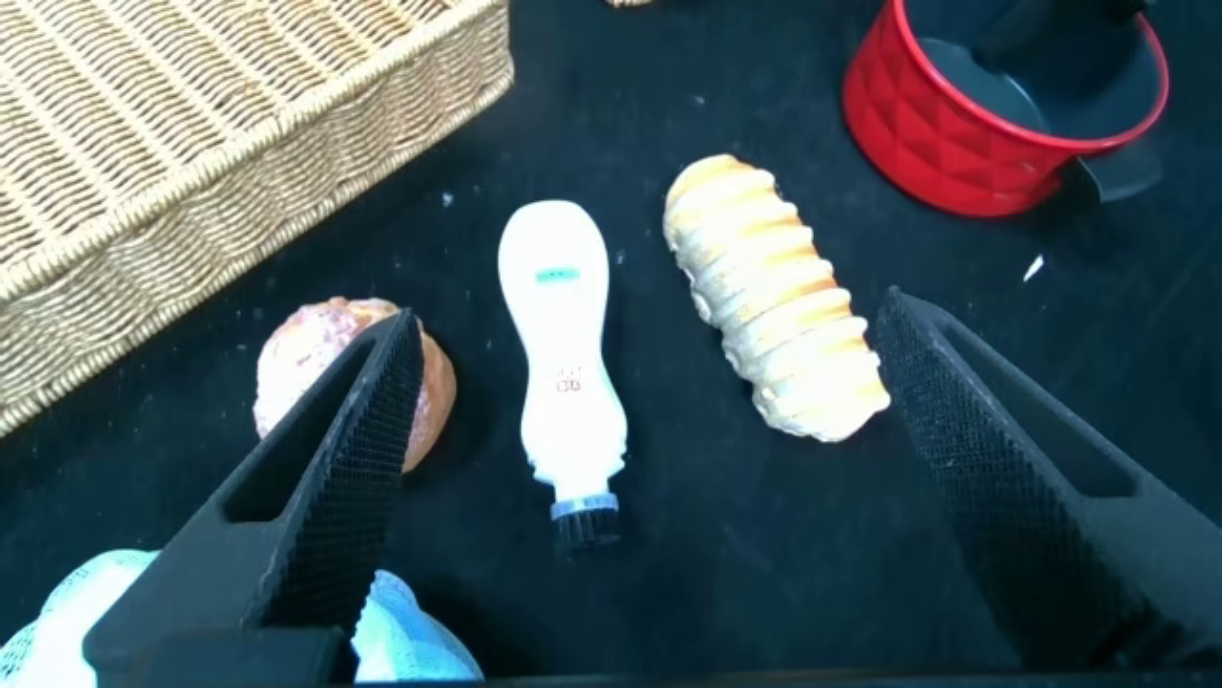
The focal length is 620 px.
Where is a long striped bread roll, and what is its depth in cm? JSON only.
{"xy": [770, 299], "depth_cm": 27.0}
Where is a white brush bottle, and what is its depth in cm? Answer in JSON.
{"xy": [554, 251], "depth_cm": 26.7}
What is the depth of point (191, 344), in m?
0.27
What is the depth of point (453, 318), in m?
0.29
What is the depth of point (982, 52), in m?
0.37
